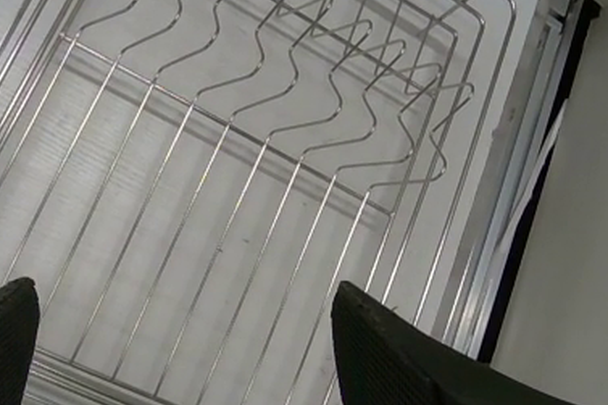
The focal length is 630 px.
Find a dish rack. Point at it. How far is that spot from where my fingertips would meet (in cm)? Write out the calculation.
Where the fingertips would meet: at (183, 294), depth ≈ 14.9 cm
Dish rack: at (236, 108), depth ≈ 47.8 cm
Forward = object depth − fingertip depth = 47.8 − 14.9 = 32.9 cm
Right of the fingertips ≈ 2.6 cm
Down from the fingertips ≈ -10.4 cm
Straight-line distance = √(forward² + right² + down²) = √(32.9² + 2.6² + (-10.4)²) = 34.6 cm
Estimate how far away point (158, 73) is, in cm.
46.0
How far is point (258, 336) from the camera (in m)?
0.467
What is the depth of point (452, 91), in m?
0.538
